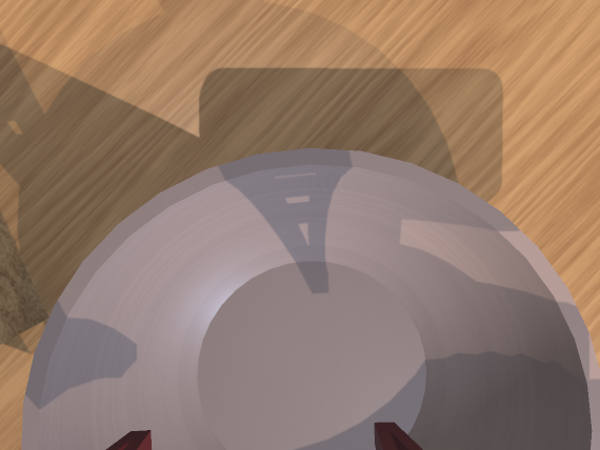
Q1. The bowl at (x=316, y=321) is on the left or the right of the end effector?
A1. right

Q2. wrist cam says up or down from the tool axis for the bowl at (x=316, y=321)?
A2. up

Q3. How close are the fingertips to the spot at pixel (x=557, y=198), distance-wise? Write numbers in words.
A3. nine centimetres

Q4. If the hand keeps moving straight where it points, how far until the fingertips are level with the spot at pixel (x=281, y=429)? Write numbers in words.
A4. two centimetres

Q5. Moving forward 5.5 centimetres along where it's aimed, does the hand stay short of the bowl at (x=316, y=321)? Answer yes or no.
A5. no

